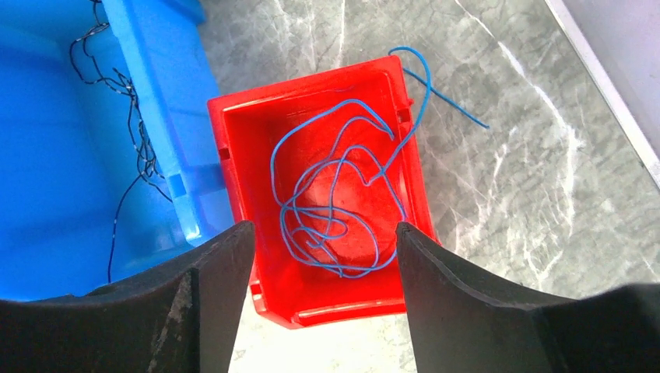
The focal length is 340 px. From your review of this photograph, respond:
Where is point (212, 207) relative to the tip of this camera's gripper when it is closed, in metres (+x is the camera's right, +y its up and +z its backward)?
(-0.067, 0.005, -0.050)

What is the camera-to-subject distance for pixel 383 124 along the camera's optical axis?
262 millimetres

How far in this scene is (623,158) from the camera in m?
0.256

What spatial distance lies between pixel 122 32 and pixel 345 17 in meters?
0.160

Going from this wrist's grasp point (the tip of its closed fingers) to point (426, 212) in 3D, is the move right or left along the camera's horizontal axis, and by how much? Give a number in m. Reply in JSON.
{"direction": "right", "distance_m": 0.061}

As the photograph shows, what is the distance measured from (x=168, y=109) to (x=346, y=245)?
0.558 ft

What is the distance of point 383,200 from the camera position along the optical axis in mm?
277

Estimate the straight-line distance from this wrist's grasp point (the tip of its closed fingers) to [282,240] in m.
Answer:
0.125

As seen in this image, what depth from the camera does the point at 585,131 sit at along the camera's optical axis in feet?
0.842

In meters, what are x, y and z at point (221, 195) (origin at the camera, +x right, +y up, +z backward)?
(-0.073, -0.007, -0.214)

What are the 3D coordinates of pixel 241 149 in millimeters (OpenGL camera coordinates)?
(-62, 23, -222)

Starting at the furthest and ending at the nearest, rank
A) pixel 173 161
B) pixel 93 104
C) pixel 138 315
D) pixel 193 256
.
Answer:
pixel 93 104 > pixel 173 161 > pixel 193 256 > pixel 138 315

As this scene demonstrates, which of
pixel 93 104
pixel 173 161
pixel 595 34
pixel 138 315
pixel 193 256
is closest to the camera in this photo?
pixel 138 315

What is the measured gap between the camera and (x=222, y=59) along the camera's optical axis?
0.282 meters

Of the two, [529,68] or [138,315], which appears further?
[529,68]

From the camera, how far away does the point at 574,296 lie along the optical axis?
27.2 cm

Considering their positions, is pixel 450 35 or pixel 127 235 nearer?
pixel 450 35

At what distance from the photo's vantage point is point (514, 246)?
273 millimetres

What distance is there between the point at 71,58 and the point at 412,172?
30.7 centimetres

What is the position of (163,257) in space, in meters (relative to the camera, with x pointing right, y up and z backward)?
(-0.156, -0.066, -0.303)

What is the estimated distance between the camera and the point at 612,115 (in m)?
0.254

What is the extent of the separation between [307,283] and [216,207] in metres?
0.119

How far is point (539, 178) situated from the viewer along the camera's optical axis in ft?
0.867

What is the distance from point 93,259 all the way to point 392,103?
26.1 centimetres

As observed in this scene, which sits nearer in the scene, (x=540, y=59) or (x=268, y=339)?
(x=540, y=59)

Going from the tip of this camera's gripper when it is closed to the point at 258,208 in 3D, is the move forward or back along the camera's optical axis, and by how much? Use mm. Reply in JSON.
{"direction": "forward", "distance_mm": 83}

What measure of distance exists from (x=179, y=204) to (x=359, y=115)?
14.9 cm
